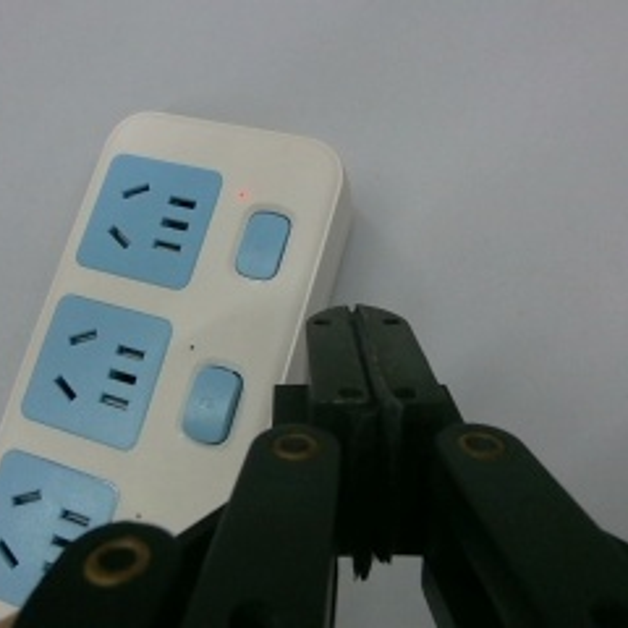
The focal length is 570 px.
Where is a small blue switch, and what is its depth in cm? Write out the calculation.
Location: (215, 391)
Edge pixels: (200, 440), (224, 370)
Size in the image = √((224 − 200)² + (440 − 370)²) = 74 px
Real size ≈ 1.7 cm
Distance = focal length × real size ÷ size in the image = 570 × 1.7 ÷ 74 = 13.1 cm
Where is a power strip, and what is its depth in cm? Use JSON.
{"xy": [192, 283], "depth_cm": 14.6}
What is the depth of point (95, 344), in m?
0.147
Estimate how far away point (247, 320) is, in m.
0.142
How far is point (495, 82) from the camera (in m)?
0.178
